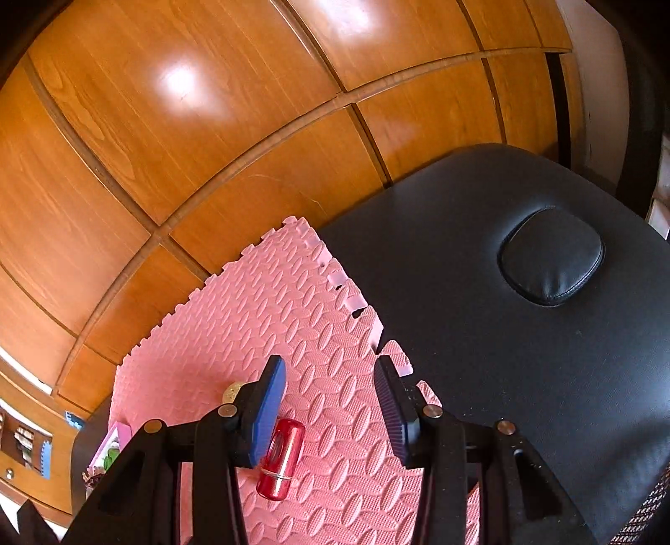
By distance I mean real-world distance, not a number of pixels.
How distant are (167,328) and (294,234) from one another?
11.90 inches

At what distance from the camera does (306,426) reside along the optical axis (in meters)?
0.20

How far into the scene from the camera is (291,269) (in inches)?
13.33

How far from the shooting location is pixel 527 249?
0.725 ft

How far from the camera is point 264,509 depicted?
16.0cm

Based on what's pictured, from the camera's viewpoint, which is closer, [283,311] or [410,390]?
[410,390]

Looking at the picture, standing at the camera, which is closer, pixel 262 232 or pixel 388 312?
pixel 388 312

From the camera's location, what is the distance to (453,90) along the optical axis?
1.166ft

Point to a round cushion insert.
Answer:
(550,255)

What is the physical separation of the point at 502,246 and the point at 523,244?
0.03 metres

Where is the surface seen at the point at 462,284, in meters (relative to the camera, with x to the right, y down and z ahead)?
(0.137, -0.008, 0.240)

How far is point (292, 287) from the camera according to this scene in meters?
0.32

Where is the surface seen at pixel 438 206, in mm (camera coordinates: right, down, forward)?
(153, -120, 325)

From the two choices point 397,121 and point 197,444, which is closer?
point 197,444

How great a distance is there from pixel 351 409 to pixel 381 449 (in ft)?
0.14

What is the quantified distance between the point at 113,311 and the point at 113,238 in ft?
0.56

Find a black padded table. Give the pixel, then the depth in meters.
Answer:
[502,335], 0.190 meters

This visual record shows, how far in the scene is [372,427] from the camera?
0.17m

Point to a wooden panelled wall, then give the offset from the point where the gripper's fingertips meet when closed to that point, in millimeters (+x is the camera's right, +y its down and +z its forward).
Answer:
(209, 125), offset (-180, -285, 167)

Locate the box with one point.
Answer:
(113, 440)

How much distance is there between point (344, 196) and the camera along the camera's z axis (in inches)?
17.65

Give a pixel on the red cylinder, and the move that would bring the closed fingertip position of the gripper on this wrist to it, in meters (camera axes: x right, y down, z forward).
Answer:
(281,458), offset (-0.037, 0.089, 0.034)
